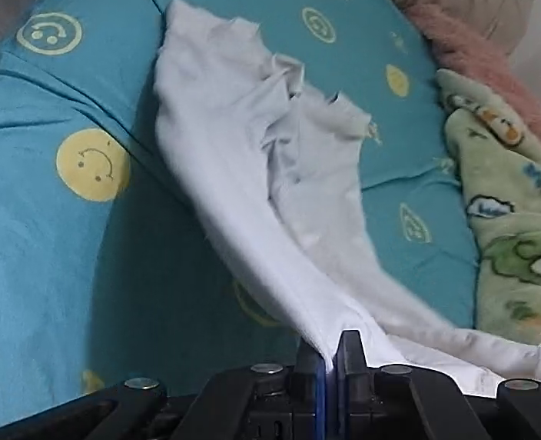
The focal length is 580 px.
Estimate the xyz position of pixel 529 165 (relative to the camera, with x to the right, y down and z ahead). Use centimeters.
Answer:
(47.3, -9.9, 97.6)

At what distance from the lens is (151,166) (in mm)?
527

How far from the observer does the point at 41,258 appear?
1.383ft

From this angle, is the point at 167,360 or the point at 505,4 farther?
the point at 505,4

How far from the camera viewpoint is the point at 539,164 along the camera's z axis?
3.341ft

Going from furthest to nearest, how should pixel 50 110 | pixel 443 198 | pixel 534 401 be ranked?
pixel 443 198 > pixel 50 110 > pixel 534 401

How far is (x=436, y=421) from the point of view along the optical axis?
0.08 metres

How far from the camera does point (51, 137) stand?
1.584 ft

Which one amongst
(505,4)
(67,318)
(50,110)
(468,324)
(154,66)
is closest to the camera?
(67,318)

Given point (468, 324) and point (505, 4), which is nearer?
point (468, 324)

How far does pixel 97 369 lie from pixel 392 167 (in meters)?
0.58

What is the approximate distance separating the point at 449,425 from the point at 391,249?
0.70 meters

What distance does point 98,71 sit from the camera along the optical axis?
560 mm

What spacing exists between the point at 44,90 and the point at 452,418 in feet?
1.69

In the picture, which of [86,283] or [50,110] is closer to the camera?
[86,283]

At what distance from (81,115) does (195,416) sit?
18.56 inches

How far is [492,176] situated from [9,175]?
2.616 ft

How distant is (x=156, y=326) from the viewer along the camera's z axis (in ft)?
1.48

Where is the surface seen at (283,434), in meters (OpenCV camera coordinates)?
(0.002, 0.041, 0.104)

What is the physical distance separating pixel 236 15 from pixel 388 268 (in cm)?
40.9

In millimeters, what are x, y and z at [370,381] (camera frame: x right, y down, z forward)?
(20, 34, 115)

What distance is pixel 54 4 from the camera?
1.964 feet

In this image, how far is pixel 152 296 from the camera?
1.518ft
